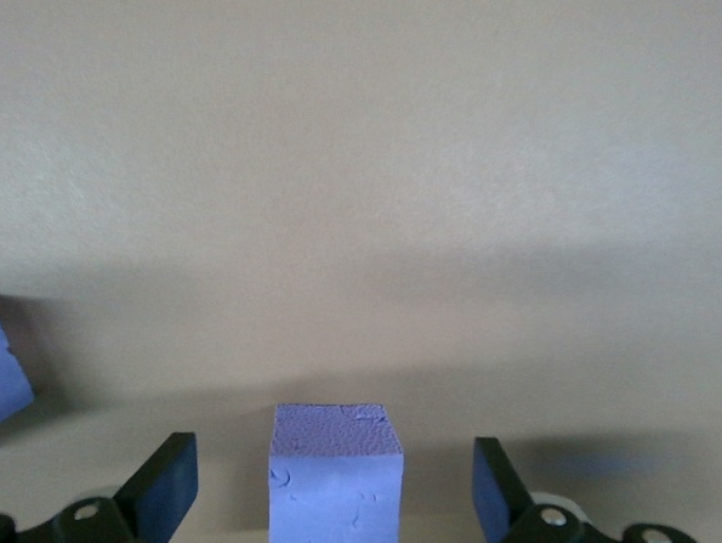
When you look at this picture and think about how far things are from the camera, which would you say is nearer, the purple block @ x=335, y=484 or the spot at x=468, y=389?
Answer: The purple block @ x=335, y=484
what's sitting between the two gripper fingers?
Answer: A purple-blue block is between the two fingers.
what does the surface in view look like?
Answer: It's a plain, smooth beige-grey surface with soft shadows and a slight sheen.
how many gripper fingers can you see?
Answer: Two gripper fingers are visible.
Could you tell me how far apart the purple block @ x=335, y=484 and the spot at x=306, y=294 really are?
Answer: 9.8 cm
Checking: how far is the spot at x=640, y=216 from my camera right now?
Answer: 27.8 cm
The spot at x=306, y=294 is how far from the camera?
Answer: 25.5 cm
